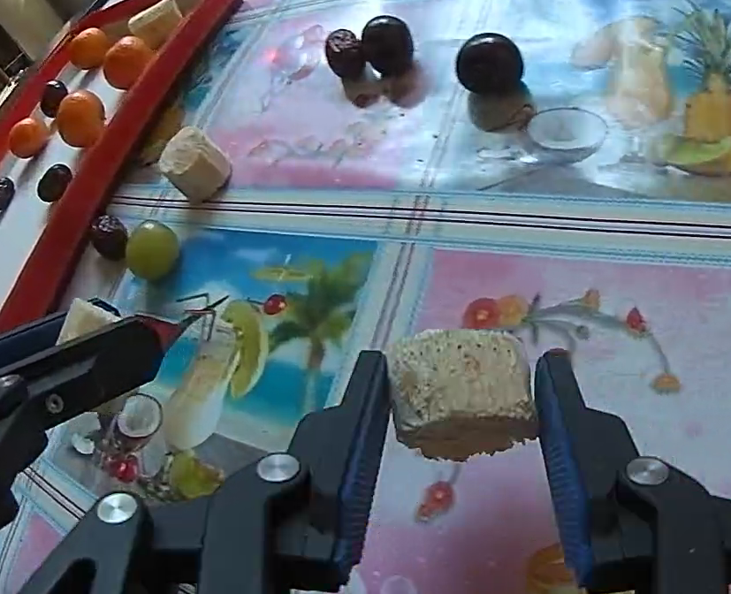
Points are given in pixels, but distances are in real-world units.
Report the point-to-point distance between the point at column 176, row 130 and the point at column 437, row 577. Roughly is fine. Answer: roughly 10 in
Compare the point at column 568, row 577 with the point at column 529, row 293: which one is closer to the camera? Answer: the point at column 568, row 577
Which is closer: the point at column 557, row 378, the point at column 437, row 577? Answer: the point at column 557, row 378
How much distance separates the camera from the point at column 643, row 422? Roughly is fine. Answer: roughly 5 in
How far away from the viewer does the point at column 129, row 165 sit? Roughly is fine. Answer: roughly 11 in
